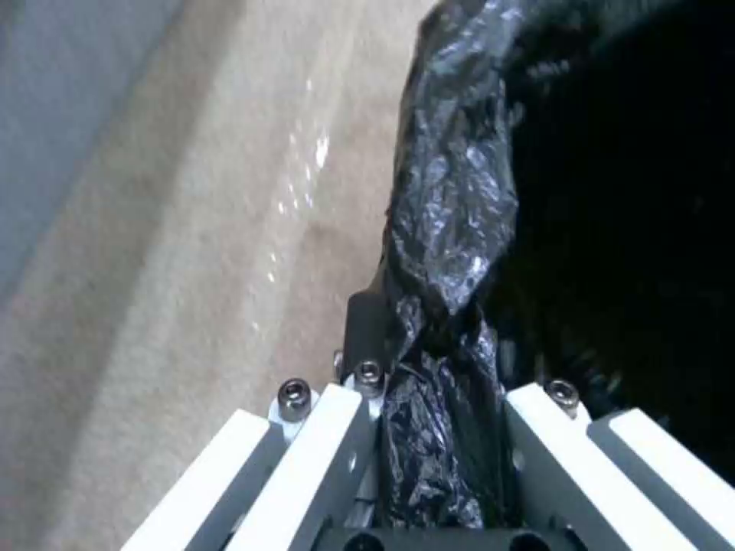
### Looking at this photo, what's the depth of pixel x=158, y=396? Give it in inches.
13.0in.

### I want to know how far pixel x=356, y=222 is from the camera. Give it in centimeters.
39.9cm.

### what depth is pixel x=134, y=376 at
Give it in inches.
13.1in.

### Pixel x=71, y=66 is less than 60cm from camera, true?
Yes.

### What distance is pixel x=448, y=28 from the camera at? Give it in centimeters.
12.8cm.

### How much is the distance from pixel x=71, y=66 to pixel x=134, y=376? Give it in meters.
0.216m.

